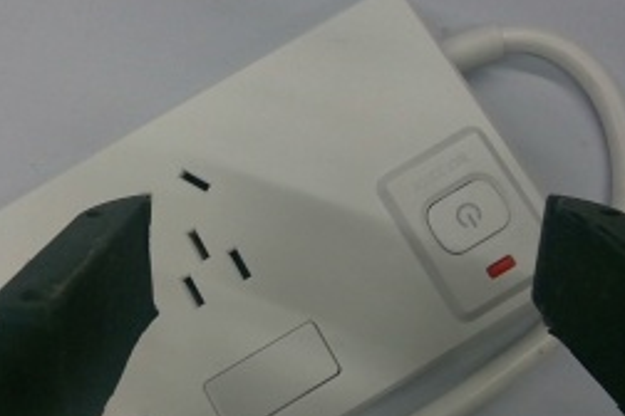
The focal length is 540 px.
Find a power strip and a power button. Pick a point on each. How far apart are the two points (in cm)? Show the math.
Power strip: pixel (348, 206), depth ≈ 12.8 cm
Power button: pixel (467, 214), depth ≈ 12.4 cm
Offset across the image ≈ 2.7 cm
Depth offset = 12.8 − 12.4 = 0.4 cm
Straight-line distance = √(offset across the image² + depth offset²) = √(2.7² + 0.4²) = 2.7 cm
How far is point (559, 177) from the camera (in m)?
0.15
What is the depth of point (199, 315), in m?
0.13
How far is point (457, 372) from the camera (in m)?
0.14
